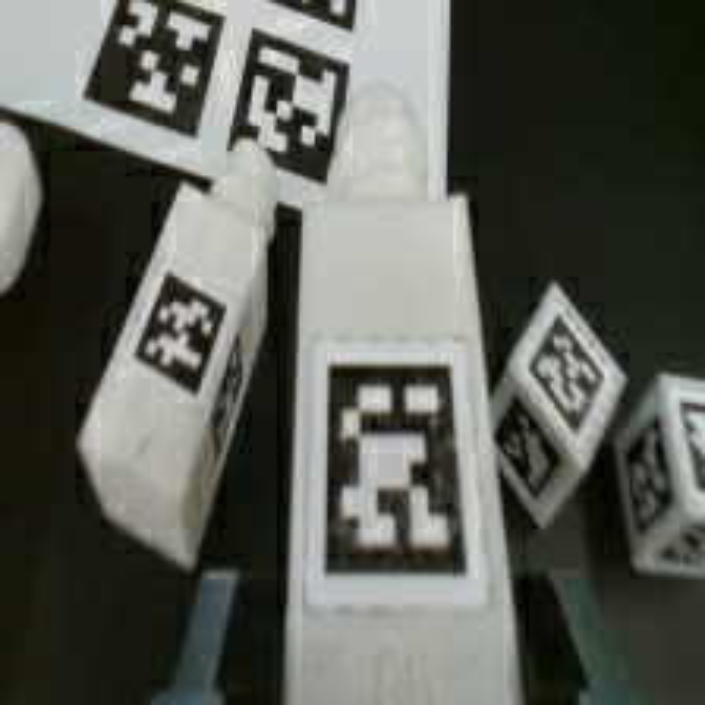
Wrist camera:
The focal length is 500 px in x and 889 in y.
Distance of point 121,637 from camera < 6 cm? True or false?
false

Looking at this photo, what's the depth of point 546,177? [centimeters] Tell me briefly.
Point 546,177 appears at a camera distance of 23.7 cm.

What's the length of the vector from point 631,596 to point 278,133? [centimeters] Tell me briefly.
Between point 631,596 and point 278,133, the distance is 17.2 cm.

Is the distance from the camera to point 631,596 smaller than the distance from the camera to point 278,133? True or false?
true

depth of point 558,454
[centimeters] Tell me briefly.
The z-distance from the camera to point 558,454 is 16.2 cm.

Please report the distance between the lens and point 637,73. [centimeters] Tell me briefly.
Looking through the camera, point 637,73 is about 27.6 cm away.

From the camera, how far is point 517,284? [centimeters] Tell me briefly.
The camera sees point 517,284 at a depth of 21.3 cm.

